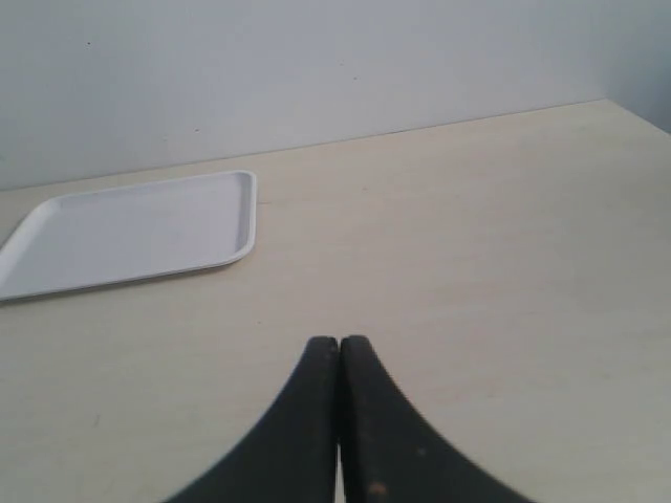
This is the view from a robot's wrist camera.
[request] I'm trying to figure out if the spot at pixel [95, 124] or the spot at pixel [505, 333] is closer to the camera. Which? Use a full sentence.
[reply] Comparing the spot at pixel [95, 124] and the spot at pixel [505, 333], the smaller distance from the camera belongs to the spot at pixel [505, 333].
[request] Assess if the spot at pixel [295, 294] is at a larger distance from the camera than the spot at pixel [554, 26].
[reply] No
[request] What depth would a depth sensor at the camera report for the spot at pixel [555, 112]? Give it in metres. Use a full sentence.
[reply] Seen from the camera, the spot at pixel [555, 112] lies at a depth of 0.688 m.
[request] The spot at pixel [224, 29]: less than 0.4 m from camera?
[reply] No
[request] Tell me how far into the scene the spot at pixel [105, 235] sits, measured from the camera. Give it in metres. Use a full sentence.
[reply] Looking through the camera, the spot at pixel [105, 235] is about 0.548 m away.
[request] What distance separates the spot at pixel [295, 294] from the spot at pixel [105, 235]? Give it in metres. Use a full sentence.
[reply] The direct distance between the spot at pixel [295, 294] and the spot at pixel [105, 235] works out to 0.244 m.
